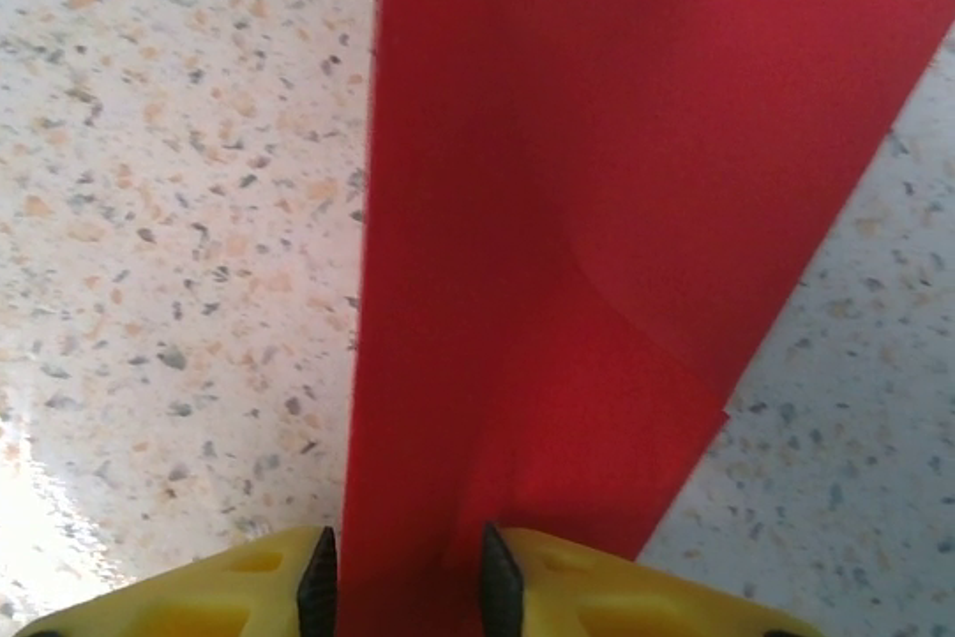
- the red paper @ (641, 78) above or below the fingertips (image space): above
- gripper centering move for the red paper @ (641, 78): right 2 in, then up 2 in
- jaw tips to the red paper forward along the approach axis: 2 in
